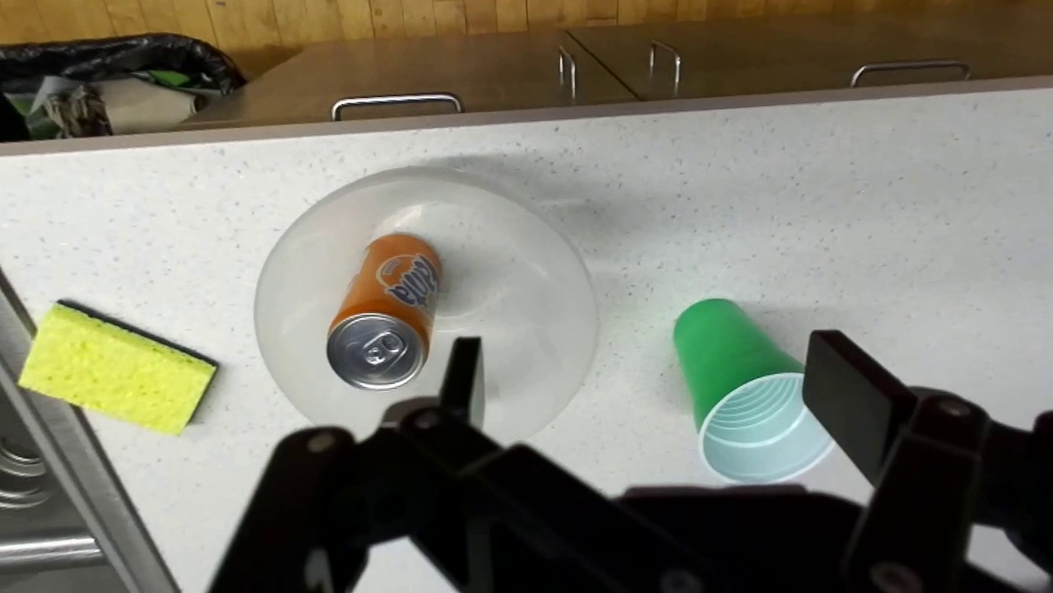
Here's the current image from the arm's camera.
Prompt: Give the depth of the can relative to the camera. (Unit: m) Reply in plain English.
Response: Its depth is about 0.333 meters.

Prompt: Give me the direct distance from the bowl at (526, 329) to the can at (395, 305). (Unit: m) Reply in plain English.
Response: Approximately 0.145 meters.

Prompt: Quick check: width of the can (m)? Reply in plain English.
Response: That'd be about 0.052 meters.

